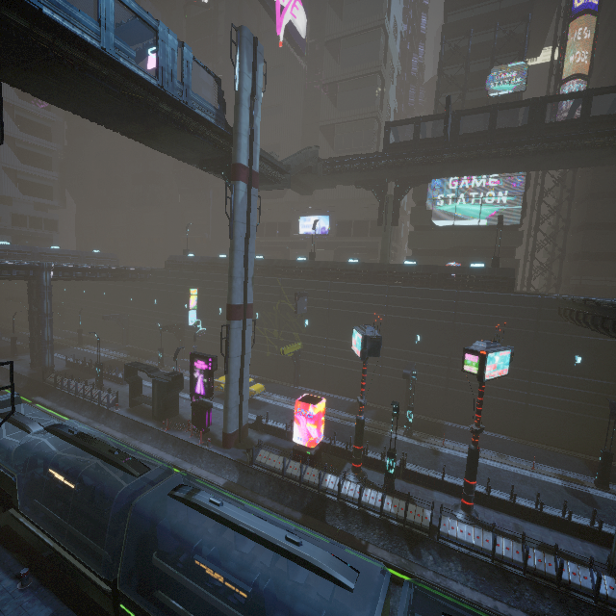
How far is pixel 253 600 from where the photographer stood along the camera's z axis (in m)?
8.74

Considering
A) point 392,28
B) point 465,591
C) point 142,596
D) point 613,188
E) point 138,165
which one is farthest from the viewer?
point 138,165

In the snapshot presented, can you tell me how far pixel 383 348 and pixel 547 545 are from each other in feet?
57.2

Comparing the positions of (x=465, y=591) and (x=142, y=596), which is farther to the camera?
(x=465, y=591)

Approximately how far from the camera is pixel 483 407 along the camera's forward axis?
26812 millimetres

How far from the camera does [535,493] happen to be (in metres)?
18.9

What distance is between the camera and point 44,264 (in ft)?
108

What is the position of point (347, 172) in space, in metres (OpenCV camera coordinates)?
(4.14, -14.02, 31.94)

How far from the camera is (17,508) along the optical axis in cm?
1275

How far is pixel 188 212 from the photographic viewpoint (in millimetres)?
60156

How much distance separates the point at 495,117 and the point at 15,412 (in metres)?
37.9

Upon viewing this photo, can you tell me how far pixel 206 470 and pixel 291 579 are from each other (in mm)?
12628

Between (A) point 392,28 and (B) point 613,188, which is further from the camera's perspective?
(A) point 392,28

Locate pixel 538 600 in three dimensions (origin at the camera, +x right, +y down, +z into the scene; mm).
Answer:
(9700, 12293, 12961)

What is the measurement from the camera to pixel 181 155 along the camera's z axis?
21.5 m

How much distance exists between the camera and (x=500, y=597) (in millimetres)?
13258

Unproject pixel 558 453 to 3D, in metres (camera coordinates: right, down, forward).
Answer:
(19.27, 11.21, 23.67)

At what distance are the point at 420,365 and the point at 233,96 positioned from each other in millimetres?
57819

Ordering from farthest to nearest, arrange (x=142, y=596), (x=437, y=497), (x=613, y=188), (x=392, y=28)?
(x=392, y=28)
(x=613, y=188)
(x=437, y=497)
(x=142, y=596)

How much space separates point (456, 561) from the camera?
1440 centimetres

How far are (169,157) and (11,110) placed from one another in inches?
1188

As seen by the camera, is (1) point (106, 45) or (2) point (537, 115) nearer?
(1) point (106, 45)

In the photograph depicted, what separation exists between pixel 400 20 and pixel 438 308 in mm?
51434
